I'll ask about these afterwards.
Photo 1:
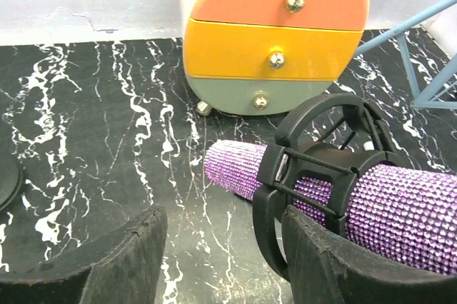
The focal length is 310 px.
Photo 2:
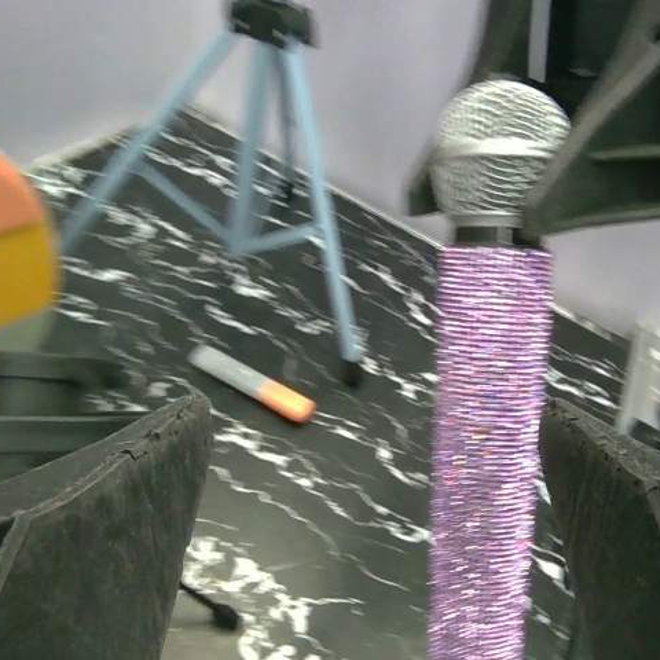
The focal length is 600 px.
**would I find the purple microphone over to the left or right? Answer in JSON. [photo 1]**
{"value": "right"}

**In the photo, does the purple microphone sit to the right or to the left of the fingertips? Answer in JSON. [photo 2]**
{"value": "right"}

